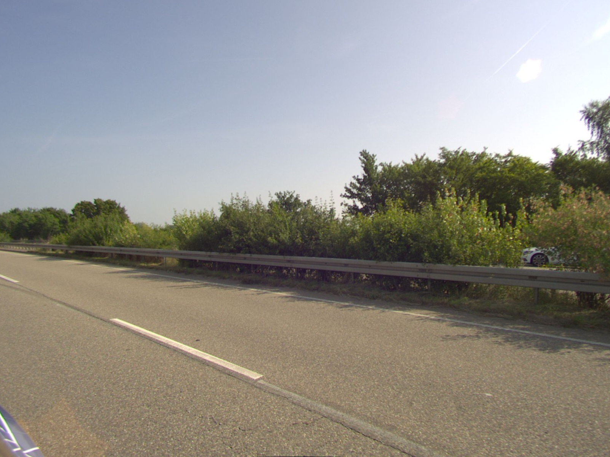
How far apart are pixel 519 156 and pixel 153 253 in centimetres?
2277

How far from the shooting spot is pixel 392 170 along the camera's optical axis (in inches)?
1306

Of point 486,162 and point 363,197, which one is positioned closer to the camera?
point 486,162

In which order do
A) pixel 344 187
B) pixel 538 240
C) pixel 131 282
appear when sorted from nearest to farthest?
pixel 538 240
pixel 131 282
pixel 344 187

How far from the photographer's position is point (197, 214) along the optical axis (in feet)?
45.0

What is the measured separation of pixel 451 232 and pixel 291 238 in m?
4.63

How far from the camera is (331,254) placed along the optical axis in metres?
9.88

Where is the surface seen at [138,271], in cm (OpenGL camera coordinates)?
(-652, -165, -1488)

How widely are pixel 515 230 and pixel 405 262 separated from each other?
2236 mm

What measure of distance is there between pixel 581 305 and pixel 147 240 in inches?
612

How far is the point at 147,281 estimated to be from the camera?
11629 millimetres

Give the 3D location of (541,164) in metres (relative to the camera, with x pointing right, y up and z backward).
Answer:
(14.92, 3.94, -24.10)

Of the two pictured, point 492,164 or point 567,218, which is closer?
point 567,218

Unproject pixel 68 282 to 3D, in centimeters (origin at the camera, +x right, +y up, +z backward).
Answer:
(-748, -166, -1197)

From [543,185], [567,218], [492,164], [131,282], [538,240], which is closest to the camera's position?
[567,218]

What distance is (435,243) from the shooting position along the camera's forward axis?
26.2ft

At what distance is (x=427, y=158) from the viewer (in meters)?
32.6

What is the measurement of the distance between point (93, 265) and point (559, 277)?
61.2 ft

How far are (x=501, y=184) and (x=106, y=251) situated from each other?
75.8 ft

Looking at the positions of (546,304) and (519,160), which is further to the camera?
(519,160)

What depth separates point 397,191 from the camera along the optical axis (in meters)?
33.0

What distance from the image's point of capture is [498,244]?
7790mm

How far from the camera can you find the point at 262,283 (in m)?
10.4
